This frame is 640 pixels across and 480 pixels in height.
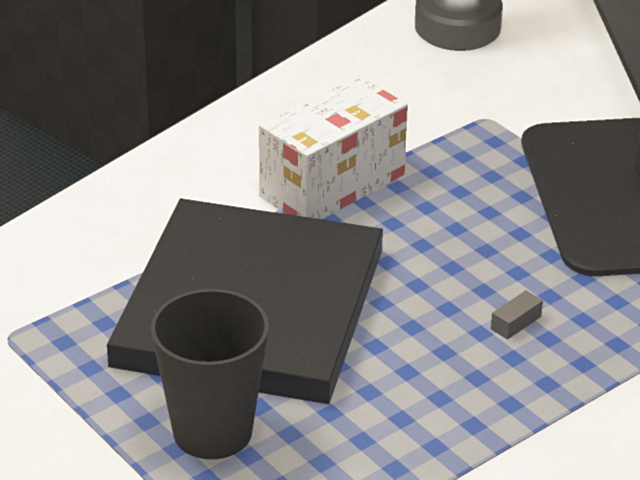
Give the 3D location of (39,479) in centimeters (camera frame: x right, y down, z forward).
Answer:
(-20.6, 17.6, 141.4)

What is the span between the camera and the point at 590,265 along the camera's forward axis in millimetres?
1606

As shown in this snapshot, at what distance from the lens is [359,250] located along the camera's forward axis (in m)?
1.59

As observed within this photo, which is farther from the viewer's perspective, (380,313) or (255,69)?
(255,69)

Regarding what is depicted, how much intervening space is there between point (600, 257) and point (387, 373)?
0.23 m

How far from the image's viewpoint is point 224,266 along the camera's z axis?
157.4cm

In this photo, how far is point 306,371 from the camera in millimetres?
1472

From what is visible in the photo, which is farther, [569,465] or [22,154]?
[22,154]

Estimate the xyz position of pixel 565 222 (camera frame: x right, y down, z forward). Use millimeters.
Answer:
(210, -15, 1653)

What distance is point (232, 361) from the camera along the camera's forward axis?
1360 millimetres

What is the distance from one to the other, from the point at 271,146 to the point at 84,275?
7.61 inches

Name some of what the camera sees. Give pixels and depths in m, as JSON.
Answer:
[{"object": "cup", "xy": [210, 389], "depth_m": 1.375}]

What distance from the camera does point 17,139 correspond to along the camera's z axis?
3158 mm

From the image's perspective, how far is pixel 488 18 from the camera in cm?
188.1

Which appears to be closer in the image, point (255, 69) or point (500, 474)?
point (500, 474)

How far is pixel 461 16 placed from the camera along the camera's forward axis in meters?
1.88

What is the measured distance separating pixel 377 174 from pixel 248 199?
0.378ft

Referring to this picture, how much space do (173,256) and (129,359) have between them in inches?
4.68
